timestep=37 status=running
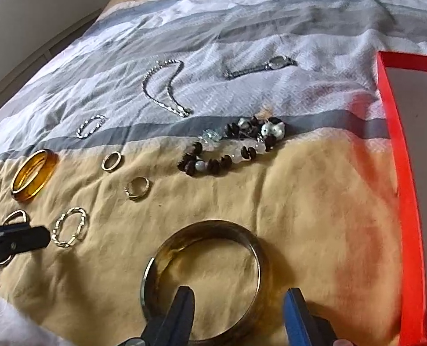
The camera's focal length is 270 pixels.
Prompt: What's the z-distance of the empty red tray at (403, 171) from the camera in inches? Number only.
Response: 4.6

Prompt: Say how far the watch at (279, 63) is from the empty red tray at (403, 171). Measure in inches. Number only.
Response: 7.7

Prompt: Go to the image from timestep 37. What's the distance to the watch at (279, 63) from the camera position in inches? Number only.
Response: 10.7

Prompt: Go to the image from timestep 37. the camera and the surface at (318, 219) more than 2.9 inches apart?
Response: yep

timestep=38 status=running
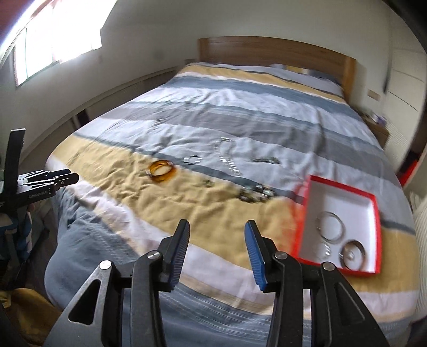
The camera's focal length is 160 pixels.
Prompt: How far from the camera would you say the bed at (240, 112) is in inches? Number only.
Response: 27.0

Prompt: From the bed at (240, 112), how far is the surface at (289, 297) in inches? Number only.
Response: 28.9

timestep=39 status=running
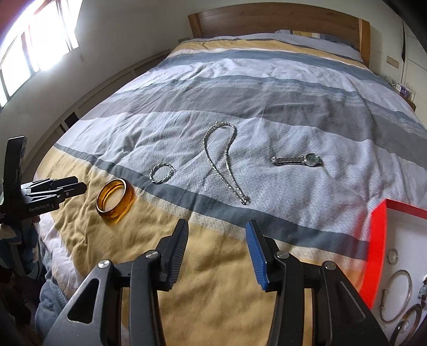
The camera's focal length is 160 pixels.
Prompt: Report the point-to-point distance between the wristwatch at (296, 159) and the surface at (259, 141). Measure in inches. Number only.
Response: 2.6

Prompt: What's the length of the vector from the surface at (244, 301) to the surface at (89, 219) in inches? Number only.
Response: 10.6

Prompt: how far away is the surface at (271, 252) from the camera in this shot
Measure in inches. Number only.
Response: 3.2

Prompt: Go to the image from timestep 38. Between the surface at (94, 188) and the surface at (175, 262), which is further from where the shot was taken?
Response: surface at (94, 188)

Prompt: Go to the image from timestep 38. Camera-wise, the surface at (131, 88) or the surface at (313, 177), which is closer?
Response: surface at (313, 177)

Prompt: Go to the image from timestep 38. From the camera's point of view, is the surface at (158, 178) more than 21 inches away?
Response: nope

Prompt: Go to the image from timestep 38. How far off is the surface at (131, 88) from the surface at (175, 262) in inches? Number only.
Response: 79.8

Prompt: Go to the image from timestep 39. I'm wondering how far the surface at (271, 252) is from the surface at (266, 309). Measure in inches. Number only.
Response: 3.7

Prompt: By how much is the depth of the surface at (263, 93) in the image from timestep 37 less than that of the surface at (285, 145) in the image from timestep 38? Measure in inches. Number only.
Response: 9.9

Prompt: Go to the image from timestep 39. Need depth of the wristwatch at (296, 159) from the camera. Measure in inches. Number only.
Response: 8.5

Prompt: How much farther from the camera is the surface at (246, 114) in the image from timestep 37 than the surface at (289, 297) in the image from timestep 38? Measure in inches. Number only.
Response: 6.9

